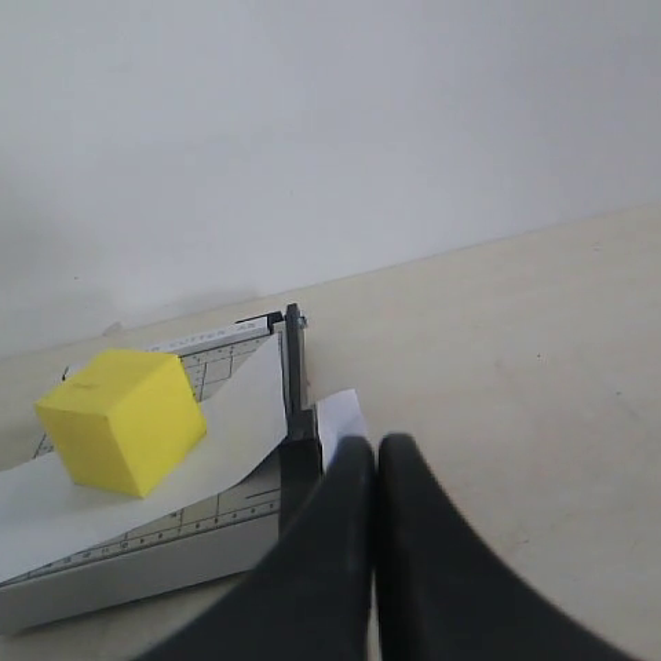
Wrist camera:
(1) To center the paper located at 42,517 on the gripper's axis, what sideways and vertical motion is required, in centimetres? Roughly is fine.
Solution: The gripper should go 19 cm to the left and 19 cm down.
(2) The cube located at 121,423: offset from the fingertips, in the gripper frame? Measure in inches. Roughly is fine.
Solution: In the end effector's own frame, reaching the cube located at 121,423 takes a move of 6 in to the left, 5 in down and 9 in forward.
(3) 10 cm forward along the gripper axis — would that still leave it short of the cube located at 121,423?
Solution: Yes
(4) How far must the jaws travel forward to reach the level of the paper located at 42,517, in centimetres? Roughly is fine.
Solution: 24 cm from the fingertips.
